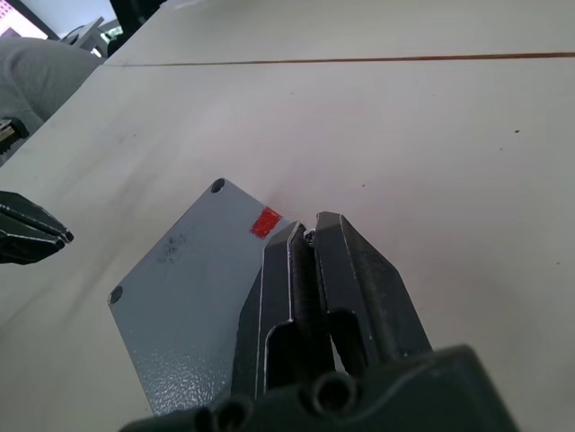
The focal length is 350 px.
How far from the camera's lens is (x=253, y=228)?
127mm

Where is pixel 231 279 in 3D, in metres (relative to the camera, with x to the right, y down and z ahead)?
(-0.019, 0.021, 0.116)

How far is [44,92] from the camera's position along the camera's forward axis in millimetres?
795

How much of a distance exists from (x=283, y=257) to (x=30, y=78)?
0.967m

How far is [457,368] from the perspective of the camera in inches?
1.85

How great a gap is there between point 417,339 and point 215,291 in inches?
2.80

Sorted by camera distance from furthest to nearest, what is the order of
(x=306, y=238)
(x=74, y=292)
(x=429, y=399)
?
(x=74, y=292), (x=306, y=238), (x=429, y=399)

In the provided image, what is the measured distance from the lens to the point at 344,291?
6.5 cm

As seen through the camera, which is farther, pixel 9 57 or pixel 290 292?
pixel 9 57

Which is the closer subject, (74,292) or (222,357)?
(222,357)

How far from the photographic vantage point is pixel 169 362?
103 millimetres

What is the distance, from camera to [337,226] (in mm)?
80

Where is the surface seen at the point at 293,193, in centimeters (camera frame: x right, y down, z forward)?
(0.2, -1.1, 19.3)

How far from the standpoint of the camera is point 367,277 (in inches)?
2.62

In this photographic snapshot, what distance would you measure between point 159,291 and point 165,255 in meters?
0.015

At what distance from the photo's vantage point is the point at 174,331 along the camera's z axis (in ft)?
0.359

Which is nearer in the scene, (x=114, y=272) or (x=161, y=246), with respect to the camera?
(x=161, y=246)

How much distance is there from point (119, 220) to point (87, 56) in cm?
82.0

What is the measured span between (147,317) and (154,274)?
16 millimetres

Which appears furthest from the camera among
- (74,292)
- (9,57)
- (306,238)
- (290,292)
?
(9,57)

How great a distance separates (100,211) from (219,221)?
0.613 ft

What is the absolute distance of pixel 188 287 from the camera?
0.390 feet

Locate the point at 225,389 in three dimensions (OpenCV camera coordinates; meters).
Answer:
(-0.017, 0.047, 0.093)
